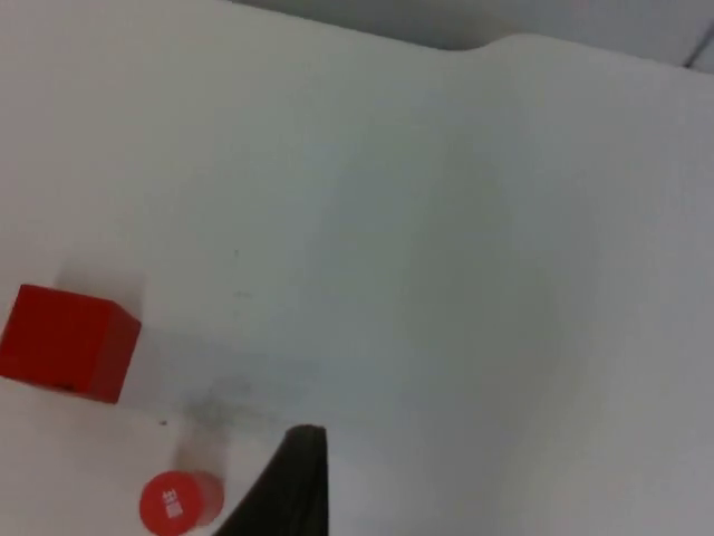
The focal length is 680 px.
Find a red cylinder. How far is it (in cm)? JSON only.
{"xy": [177, 503], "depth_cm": 31.0}
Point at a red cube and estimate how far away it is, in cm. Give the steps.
Position in the image: (67, 341)
Edge pixels: (56, 390), (80, 294)
Apparent size = √((80 - 56)² + (390 - 294)²) = 99 px
Real size ≈ 4.9 cm
Depth = focal length × real size / apparent size = 680 × 4.9 / 99 = 33.7 cm
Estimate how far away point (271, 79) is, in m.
0.458
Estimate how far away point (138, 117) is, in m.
0.446
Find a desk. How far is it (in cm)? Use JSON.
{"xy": [446, 223], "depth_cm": 42.6}
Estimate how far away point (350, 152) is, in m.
0.441
